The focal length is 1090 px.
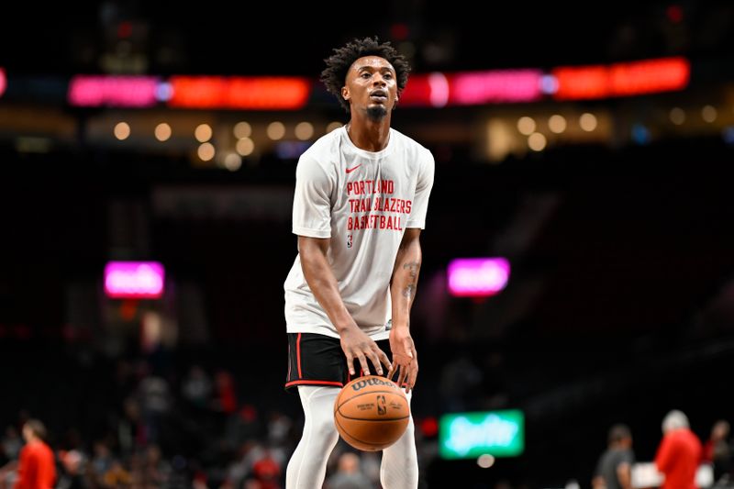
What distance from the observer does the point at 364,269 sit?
5.50m

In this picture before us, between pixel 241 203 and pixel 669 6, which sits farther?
pixel 669 6

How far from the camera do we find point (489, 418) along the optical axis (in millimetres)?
20312

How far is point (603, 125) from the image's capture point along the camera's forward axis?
129 ft

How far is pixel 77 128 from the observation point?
126 ft

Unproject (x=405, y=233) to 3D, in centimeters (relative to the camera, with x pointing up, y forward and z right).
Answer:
(6, 568, 20)

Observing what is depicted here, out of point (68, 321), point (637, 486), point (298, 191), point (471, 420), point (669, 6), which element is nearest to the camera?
point (298, 191)

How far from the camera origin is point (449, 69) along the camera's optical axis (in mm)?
36844

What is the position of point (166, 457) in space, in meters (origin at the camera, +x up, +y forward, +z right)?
(-3.72, 19.05, -3.50)

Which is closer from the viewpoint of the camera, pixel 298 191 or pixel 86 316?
pixel 298 191

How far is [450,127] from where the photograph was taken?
39.8 metres

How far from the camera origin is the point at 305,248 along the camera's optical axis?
17.4 ft

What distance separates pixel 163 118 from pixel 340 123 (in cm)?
664

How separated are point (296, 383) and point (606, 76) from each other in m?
32.2

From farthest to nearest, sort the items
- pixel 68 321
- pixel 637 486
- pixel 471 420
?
pixel 68 321 → pixel 471 420 → pixel 637 486

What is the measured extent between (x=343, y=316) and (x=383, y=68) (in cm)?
126

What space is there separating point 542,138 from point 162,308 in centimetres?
1587

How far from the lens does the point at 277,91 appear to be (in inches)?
1473

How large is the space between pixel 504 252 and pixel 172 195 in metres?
9.67

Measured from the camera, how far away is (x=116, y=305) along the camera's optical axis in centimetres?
3194

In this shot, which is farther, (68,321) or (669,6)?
(669,6)

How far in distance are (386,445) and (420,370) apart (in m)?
20.9

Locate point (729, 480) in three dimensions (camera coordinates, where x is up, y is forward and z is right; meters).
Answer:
(-3.06, 14.16, 4.71)
